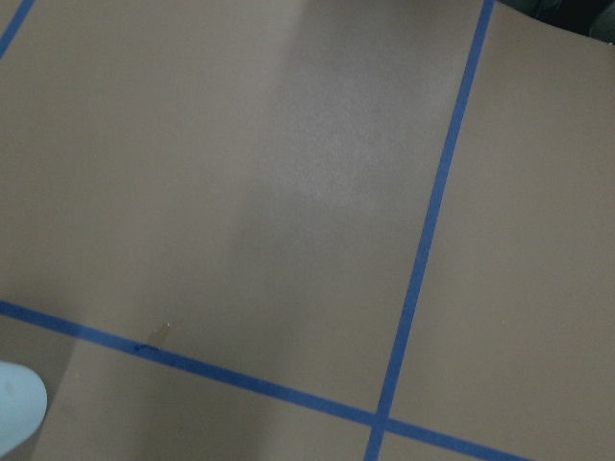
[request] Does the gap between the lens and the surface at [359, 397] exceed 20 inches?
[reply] No.
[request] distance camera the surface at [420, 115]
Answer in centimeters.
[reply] 40.5 centimeters.
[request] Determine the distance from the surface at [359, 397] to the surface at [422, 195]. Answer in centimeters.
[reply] 17.6 centimeters.
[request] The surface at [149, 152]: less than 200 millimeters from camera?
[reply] No.
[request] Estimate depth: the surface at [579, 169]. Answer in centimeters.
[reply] 40.6 centimeters.
